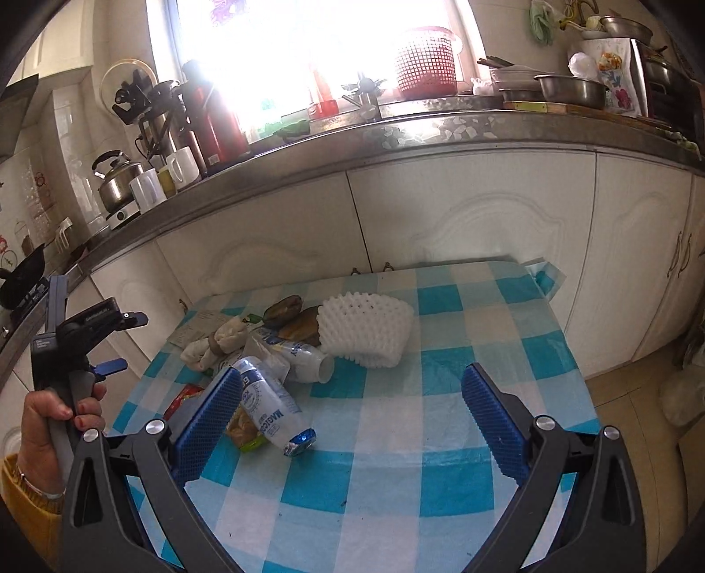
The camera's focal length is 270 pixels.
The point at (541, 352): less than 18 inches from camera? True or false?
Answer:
True.
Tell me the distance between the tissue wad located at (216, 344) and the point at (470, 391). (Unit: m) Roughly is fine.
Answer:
0.29
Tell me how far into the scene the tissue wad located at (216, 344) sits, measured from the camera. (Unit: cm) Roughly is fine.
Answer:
30
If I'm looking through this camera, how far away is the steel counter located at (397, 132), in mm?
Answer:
284
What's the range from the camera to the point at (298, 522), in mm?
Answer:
151
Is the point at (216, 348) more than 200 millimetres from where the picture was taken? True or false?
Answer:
True.
